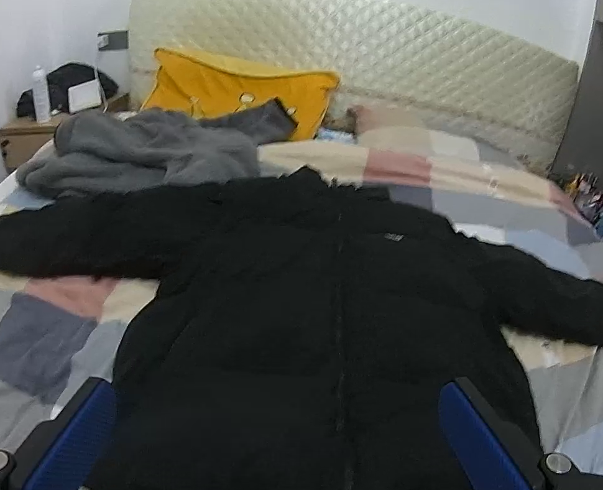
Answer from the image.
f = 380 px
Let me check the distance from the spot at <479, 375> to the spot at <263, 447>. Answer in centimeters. approx 30.8 centimeters
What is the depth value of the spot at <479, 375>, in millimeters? Looks like 451 millimeters.
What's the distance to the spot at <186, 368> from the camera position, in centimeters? Depth: 40.6 centimeters.
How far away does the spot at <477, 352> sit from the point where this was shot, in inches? Its depth is about 19.1 inches.
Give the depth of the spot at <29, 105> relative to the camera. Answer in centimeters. Estimated at 112.7 centimeters.
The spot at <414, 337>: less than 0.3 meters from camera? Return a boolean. False
